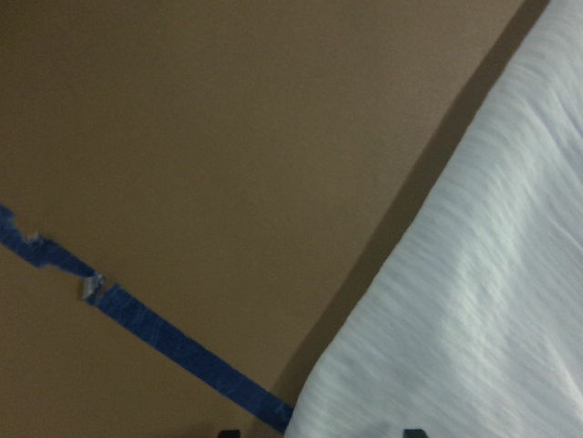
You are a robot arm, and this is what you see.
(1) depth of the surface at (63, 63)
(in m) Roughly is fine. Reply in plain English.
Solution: Looking through the camera, the surface at (63, 63) is about 0.13 m away.
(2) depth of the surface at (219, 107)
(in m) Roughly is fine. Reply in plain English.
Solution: Looking through the camera, the surface at (219, 107) is about 0.15 m away.
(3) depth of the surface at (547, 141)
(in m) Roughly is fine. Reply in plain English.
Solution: Looking through the camera, the surface at (547, 141) is about 0.17 m away.
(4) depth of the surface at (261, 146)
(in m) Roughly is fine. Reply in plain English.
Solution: Looking through the camera, the surface at (261, 146) is about 0.15 m away.
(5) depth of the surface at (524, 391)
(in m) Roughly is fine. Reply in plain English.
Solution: Looking through the camera, the surface at (524, 391) is about 0.17 m away.
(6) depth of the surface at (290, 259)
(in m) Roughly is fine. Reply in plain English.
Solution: Looking through the camera, the surface at (290, 259) is about 0.16 m away.
